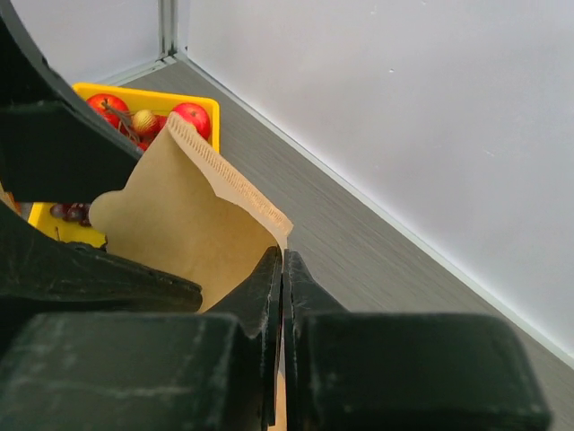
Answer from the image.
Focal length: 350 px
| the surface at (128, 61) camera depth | 30.2 in. |
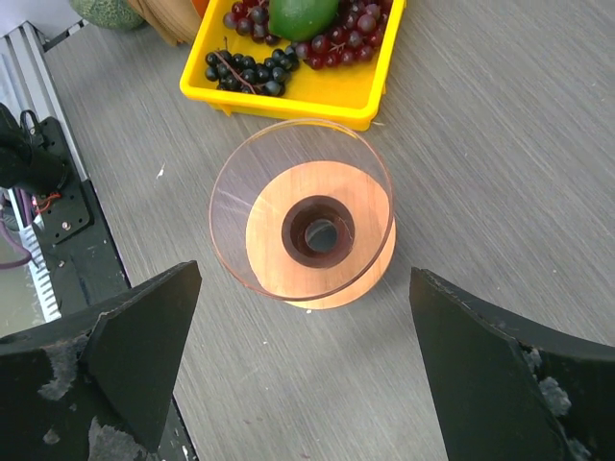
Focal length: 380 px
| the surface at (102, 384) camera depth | 3.2 in. |
